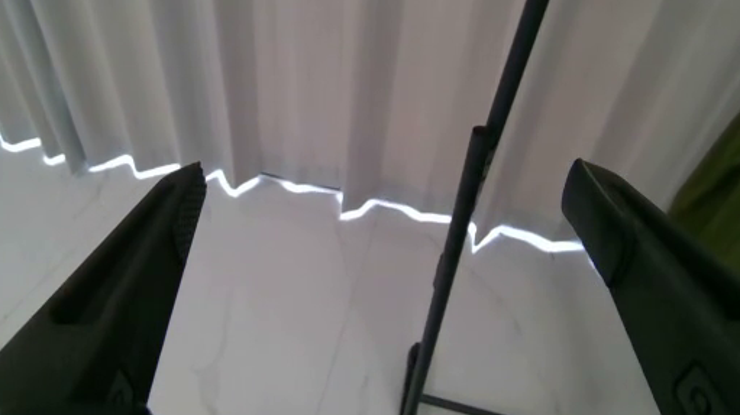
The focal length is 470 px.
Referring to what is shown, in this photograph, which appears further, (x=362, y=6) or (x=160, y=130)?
(x=160, y=130)

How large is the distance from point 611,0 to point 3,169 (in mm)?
1959

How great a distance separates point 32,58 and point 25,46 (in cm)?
3.8

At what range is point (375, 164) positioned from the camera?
1530mm

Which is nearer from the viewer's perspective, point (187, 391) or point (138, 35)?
point (187, 391)

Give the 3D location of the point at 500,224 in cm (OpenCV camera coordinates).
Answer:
(41.7, 5.4, 154.8)

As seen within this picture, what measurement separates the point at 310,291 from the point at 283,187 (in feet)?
1.512

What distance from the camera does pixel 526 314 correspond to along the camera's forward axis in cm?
132.1

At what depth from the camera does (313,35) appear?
4.161ft

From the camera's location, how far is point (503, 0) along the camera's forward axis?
3.698 ft

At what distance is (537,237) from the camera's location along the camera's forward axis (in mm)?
1528

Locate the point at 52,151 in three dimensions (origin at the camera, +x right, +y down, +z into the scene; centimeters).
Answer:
(-114.4, -20.3, 161.7)

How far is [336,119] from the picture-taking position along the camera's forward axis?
1430 mm

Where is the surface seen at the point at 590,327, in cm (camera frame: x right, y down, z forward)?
(58.9, 32.2, 130.2)

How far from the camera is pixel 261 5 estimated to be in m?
1.245

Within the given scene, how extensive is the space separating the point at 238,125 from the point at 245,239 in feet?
1.199

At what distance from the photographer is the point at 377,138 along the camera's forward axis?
1468 millimetres

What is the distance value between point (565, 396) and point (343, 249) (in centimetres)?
70.1

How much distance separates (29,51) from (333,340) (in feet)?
4.226

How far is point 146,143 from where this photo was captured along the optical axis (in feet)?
5.204
